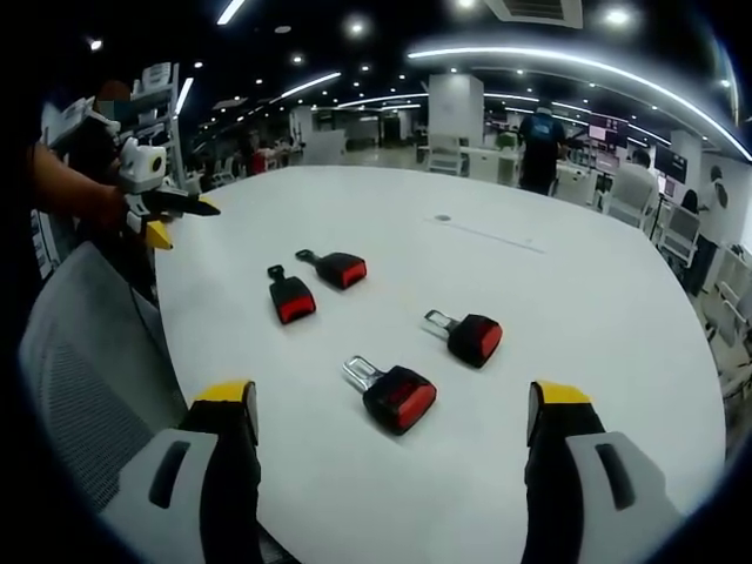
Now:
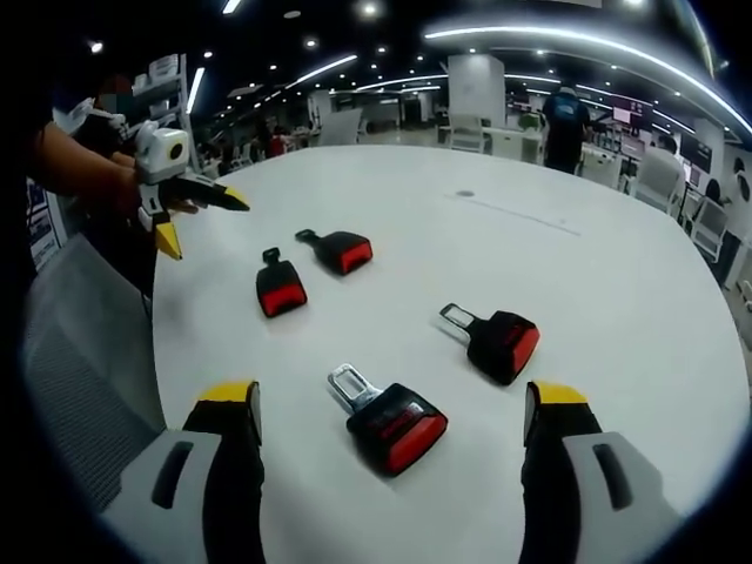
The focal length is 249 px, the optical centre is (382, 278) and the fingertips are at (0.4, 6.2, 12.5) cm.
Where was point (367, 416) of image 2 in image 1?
[377, 390]
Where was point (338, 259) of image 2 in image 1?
[339, 275]
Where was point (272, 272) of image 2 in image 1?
[282, 286]
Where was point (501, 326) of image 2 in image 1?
[472, 325]
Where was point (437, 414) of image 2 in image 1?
[429, 384]
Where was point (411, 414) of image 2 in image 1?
[411, 385]
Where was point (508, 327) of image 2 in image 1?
[478, 326]
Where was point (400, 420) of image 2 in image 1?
[402, 390]
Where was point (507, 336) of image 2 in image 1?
[476, 332]
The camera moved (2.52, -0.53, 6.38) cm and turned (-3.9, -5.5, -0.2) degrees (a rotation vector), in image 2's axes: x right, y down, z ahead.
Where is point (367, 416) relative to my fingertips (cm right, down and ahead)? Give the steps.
Same point in image 1: (377, 390)
Lens distortion: too large to triangulate
Estimated depth ≈ 13.7 cm
Right of the camera ≈ -0.9 cm
Down from the camera ≈ 8.6 cm
Offset = (right, down, depth) - fingertips = (-0.9, 8.6, 13.7) - (0.4, 6.2, 12.5) = (-1.3, 2.4, 1.2) cm
Would the fingertips close on that exact spot? no
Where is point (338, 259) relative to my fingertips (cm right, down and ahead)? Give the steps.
Same point in image 1: (339, 275)
Lens distortion: small
Corrected for the turn = (339, 275) rotated by (3.9, 5.5, 0.2) degrees = (363, 258)
Disparity in x = 363 - 338 = 25 px
Pixels from centre = 363 - 382 = -19 px
Depth = (focal length * move right - pixels from centre * move ahead) / disparity = (249 * 2.52 - (-19) * 6.38) / 25 = (627.48 - (-121.22)) / 25 = 748.7 / 25 = 29.9 cm
Right of the camera = (x - centre x) * depth / focal length = (338 - 382) * 29.9 / 249 = -5.3 cm
Down from the camera = (y - centre y) * depth / focal length = (259 - 278) * 29.9 / 249 = -2.3 cm
Offset = (right, down, depth) - fingertips = (-5.3, -2.3, 29.9) - (0.4, 6.2, 12.5) = (-5.7, -8.5, 17.4) cm
Would the fingertips close on that exact spot? no
